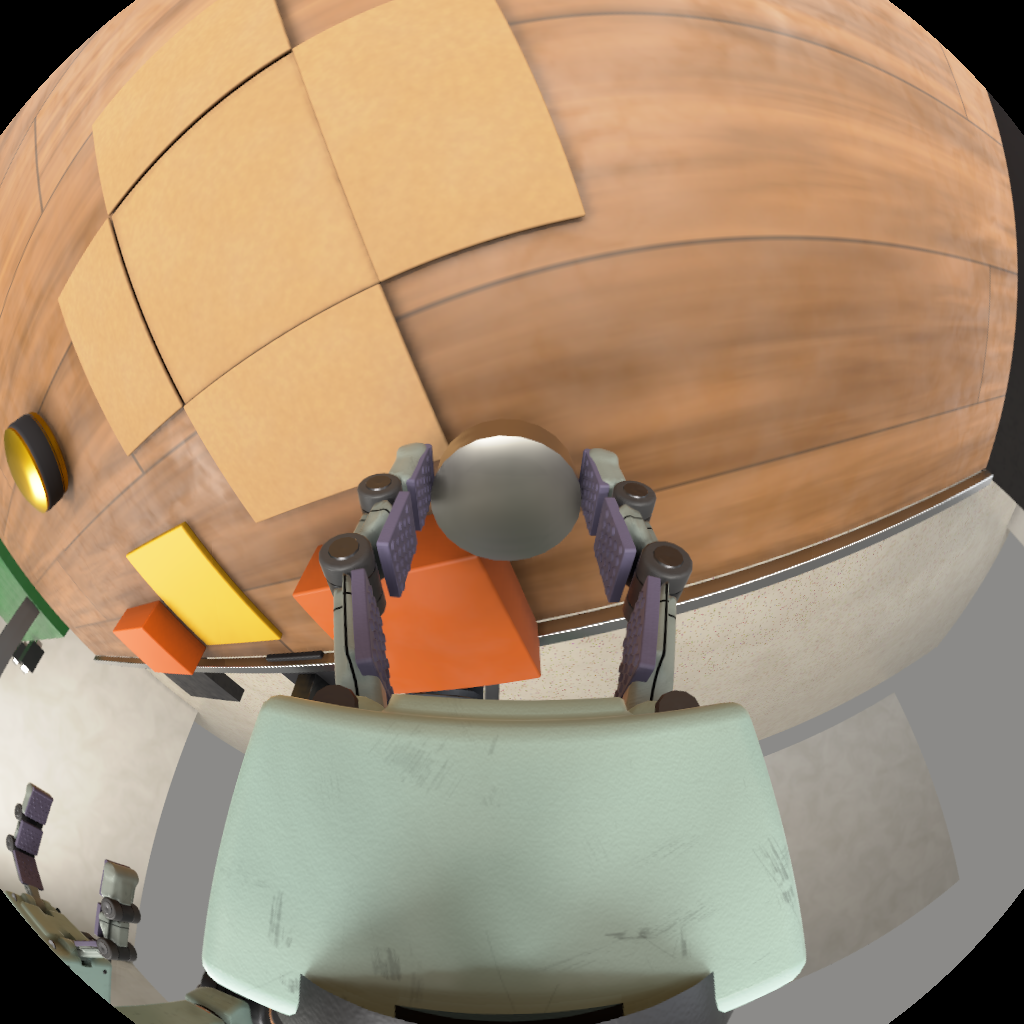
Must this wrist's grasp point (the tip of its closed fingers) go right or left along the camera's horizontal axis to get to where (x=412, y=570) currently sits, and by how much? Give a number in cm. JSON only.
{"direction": "left", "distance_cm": 5.1}

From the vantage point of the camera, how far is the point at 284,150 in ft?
0.336

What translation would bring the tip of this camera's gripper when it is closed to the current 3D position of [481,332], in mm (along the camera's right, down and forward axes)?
(-13, -80, 32)

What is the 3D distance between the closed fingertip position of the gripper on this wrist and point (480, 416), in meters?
0.074

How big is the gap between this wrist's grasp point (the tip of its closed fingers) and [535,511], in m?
0.017

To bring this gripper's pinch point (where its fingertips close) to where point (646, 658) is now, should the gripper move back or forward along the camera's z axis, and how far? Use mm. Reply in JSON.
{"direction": "back", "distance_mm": 68}

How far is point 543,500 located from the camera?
147 mm

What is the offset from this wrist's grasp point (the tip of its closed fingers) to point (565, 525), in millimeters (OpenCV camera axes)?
(24, 13, 15)

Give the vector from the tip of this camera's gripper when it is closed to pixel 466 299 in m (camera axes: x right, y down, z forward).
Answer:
(-0.020, -0.093, 0.022)

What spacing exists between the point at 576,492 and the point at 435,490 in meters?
0.055

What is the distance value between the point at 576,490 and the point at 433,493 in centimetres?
5.5

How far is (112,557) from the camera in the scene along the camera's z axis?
27.4cm

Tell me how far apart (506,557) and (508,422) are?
0.059 metres

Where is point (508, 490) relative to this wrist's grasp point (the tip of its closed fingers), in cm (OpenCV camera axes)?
(0.1, 0.0, 0.4)

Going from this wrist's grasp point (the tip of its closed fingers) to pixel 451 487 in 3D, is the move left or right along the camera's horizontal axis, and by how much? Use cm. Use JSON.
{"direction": "left", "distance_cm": 2.1}

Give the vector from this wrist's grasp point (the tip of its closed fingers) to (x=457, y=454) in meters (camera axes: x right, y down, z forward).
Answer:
(-0.018, -0.013, -0.003)

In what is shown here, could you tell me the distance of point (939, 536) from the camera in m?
1.414

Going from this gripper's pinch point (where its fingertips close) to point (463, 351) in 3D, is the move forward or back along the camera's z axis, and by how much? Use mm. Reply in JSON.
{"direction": "forward", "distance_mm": 38}

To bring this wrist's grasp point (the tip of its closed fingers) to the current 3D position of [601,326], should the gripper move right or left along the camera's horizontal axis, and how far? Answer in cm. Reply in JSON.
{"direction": "right", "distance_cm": 4.6}

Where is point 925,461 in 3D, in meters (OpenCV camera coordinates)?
(0.382, -0.047, 0.202)
